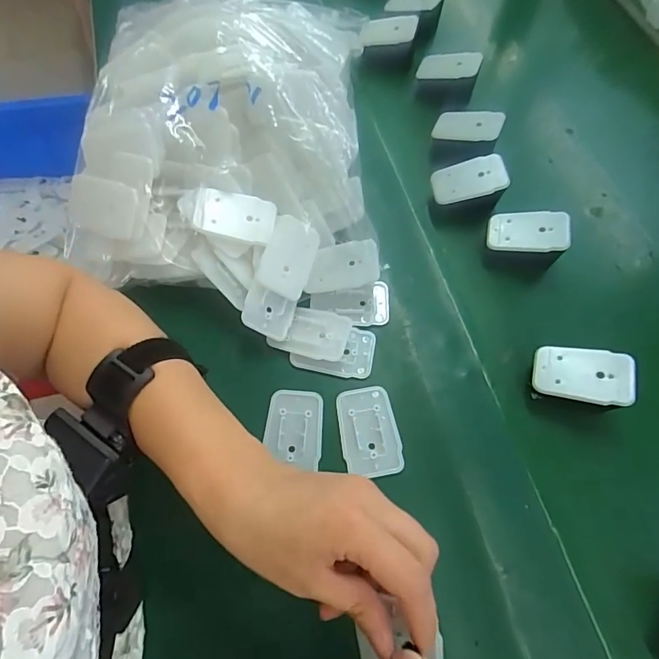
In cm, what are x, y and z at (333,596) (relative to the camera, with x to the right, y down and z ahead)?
(0.2, 13.1, 21.8)

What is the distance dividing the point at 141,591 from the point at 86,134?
35.6 centimetres

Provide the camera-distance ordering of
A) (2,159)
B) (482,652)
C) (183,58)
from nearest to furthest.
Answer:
(482,652) → (183,58) → (2,159)

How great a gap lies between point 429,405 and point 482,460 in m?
0.057

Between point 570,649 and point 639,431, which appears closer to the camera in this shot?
point 570,649

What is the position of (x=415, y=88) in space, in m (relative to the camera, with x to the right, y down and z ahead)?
(0.099, -0.278, 0.513)

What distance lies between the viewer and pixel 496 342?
15.41 inches

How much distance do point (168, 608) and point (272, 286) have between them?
246 millimetres

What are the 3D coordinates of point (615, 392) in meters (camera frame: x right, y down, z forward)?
(0.211, 0.046, 0.328)

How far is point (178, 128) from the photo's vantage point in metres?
0.362

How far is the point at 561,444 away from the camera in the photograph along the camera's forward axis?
0.355 meters

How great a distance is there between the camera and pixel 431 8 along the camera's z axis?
1.704ft

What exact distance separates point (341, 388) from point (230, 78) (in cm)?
27.2

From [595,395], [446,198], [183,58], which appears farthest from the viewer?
[446,198]

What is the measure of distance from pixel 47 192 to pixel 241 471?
2.272 ft

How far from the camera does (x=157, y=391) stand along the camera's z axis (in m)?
0.261

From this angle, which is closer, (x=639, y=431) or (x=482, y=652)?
(x=482, y=652)

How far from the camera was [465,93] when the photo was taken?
503 millimetres

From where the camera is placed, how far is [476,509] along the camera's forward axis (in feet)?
1.079

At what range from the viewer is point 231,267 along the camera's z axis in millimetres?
381

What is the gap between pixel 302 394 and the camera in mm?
368

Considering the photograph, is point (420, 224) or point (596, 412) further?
point (420, 224)

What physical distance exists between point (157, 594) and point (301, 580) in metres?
0.151
